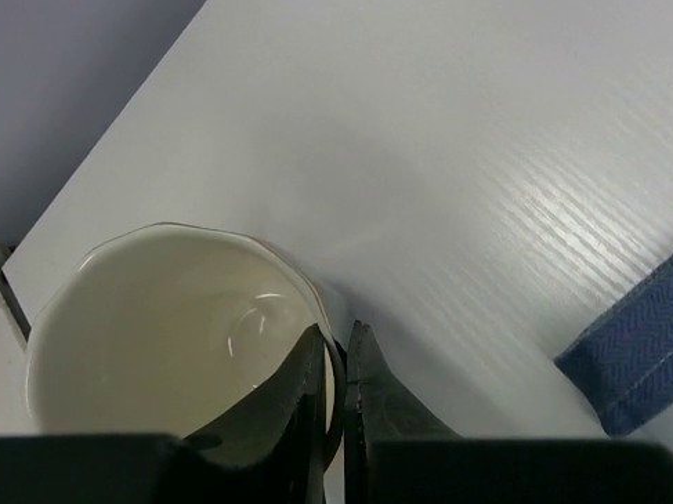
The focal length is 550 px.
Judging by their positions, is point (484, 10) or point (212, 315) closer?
point (212, 315)

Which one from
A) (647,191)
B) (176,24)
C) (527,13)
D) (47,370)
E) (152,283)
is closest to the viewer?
(47,370)

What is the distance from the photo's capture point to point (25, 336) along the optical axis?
337 millimetres

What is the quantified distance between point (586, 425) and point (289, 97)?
0.637 feet

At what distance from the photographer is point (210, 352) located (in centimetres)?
19.6

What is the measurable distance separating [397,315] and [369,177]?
0.062 m

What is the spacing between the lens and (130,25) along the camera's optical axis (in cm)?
32.1

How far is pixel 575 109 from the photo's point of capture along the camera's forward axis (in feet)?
0.674

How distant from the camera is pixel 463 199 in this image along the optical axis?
220mm

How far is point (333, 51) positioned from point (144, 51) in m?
0.140

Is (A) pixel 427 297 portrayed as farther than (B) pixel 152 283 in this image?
Yes

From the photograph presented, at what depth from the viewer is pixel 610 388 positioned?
6.62 inches

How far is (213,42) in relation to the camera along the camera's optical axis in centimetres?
29.8

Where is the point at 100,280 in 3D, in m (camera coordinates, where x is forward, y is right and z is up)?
(0.154, -0.066, -0.008)

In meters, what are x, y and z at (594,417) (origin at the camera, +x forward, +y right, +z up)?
(0.186, 0.091, -0.059)

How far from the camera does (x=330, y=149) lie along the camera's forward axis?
0.831 feet

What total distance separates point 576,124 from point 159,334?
0.168 m

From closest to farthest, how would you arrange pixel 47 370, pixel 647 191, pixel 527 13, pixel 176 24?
pixel 47 370
pixel 647 191
pixel 527 13
pixel 176 24

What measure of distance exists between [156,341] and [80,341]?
27 mm

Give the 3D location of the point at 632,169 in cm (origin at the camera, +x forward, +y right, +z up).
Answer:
(19.3, 10.7, 3.0)

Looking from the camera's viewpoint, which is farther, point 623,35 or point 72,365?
point 623,35

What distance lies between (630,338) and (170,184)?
23.1 cm

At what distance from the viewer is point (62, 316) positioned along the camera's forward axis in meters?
0.148
